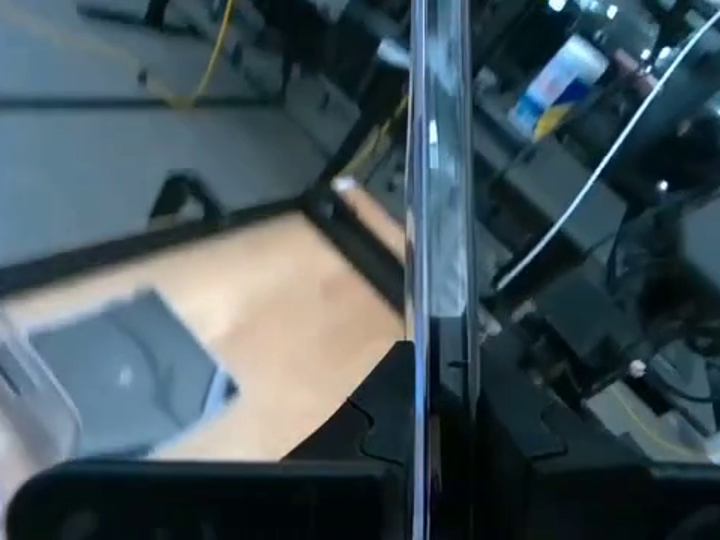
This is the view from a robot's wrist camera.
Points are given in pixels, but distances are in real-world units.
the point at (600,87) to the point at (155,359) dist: 111.1 cm.
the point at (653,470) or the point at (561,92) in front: The point at (653,470).
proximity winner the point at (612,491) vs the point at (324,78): The point at (612,491).
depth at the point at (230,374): 41.9 cm.
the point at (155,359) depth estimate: 38.4 cm.
